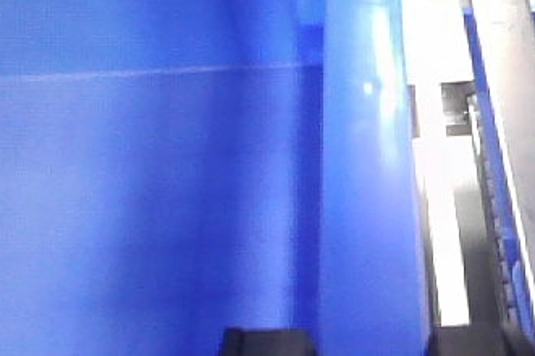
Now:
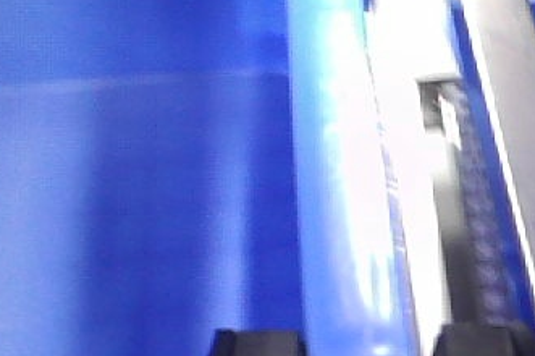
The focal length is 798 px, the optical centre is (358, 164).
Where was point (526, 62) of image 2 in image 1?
[519, 42]
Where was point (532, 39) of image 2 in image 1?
[527, 24]
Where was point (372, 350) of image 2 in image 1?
moved
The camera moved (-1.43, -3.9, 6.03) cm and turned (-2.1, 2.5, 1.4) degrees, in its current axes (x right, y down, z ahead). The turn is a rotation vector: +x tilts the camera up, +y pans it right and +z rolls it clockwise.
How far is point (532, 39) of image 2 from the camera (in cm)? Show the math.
Same point in image 1: (527, 24)
Lens distortion: small
With the camera's turn undone = (527, 24) rotated by (2.1, -2.5, -1.4) degrees = (488, -9)
Parallax in y = -9 - 39 = -48 px
Pixels from centre = -9 - 164 = -173 px
Depth = (focal length × move down - pixels from centre × move ahead) / parallax = (798 × (-3.9) - (-173) × 6.03) / (-48) = (-3112.2 - (-1043.19)) / (-48) = -2069.01 / (-48) = 43.1 cm
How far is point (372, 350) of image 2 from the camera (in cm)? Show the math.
Same point in image 1: it moved, so can't triangulate
Estimated depth ≈ 11.1 cm
